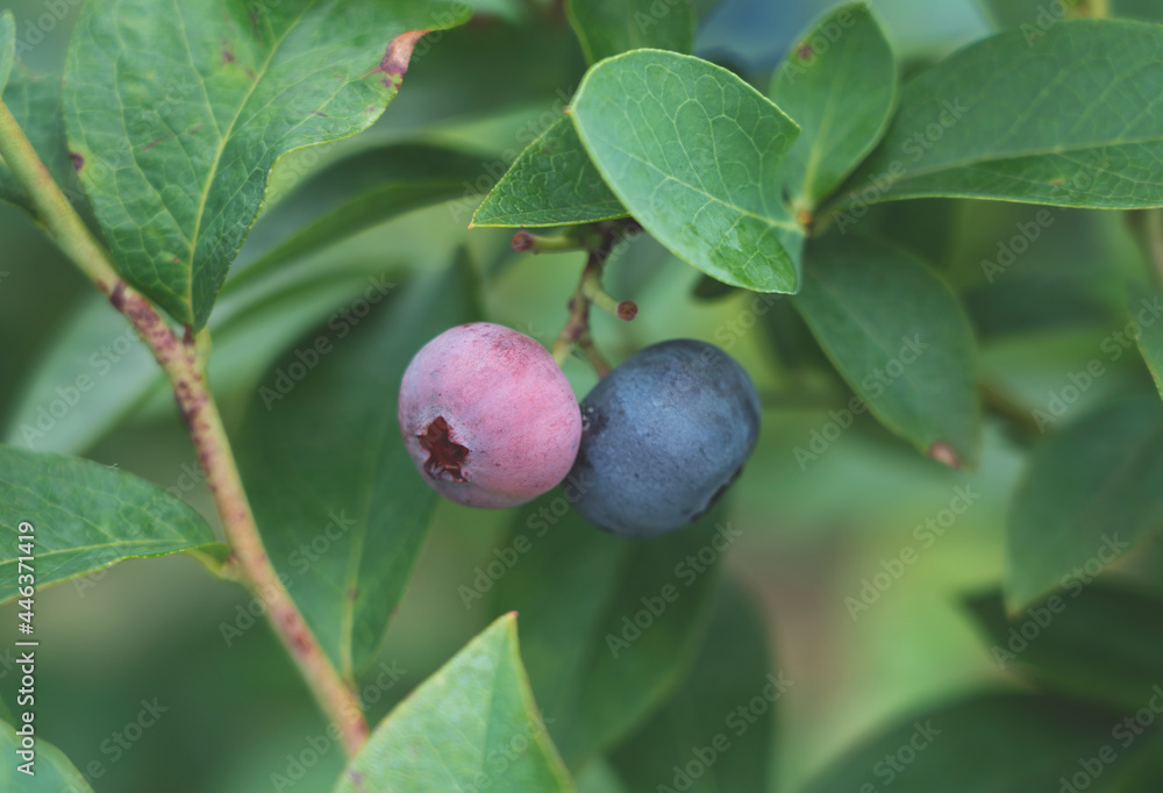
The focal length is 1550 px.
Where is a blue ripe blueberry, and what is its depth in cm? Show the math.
Pixel: (664, 437)
Endpoints: (597, 523), (727, 356)
Span in the image = √((727 - 597)² + (523 - 356)²) = 212 px
Actual span ≈ 1.5 cm
Depth = focal length · actual span / span in the image = 1550 · 1.5 / 212 = 11.0 cm
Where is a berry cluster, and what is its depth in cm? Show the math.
Pixel: (605, 444)
Endpoints: (399, 409), (751, 444)
Span in the image = √((751 - 399)² + (444 - 409)²) = 354 px
Actual span ≈ 2.5 cm
Depth = focal length · actual span / span in the image = 1550 · 2.5 / 354 = 10.9 cm
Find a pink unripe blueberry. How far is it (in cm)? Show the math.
Pixel: (487, 415)
Endpoints: (429, 343), (548, 490)
Span in the image = √((548 - 429)² + (490 - 343)²) = 189 px
Actual span ≈ 1.3 cm
Depth = focal length · actual span / span in the image = 1550 · 1.3 / 189 = 10.7 cm
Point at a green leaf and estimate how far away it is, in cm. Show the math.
Pixel: (357, 477)
Endpoints: (336, 665), (385, 285)
Span in the image = √((385 - 336)² + (665 - 285)²) = 383 px
Actual span ≈ 3.3 cm
Depth = focal length · actual span / span in the image = 1550 · 3.3 / 383 = 13.4 cm
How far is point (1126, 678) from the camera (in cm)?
14.5
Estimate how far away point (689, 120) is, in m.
0.097
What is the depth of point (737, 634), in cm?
16.1
